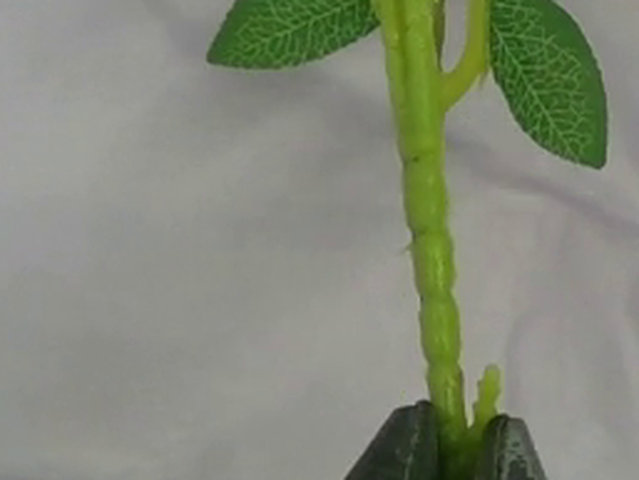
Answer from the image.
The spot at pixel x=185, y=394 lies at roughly 22.7 centimeters from the camera.
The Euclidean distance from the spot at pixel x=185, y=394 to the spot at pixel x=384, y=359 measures 4.1 centimeters.
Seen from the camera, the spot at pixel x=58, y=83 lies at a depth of 23.4 centimeters.
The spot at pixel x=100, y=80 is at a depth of 23.5 centimeters.
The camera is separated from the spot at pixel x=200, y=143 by 23.4 centimeters.
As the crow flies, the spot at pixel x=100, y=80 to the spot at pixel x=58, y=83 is 0.8 centimeters.
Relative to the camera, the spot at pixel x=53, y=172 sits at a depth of 23.2 centimeters.
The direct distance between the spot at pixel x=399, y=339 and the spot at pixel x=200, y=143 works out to 5.9 centimeters.
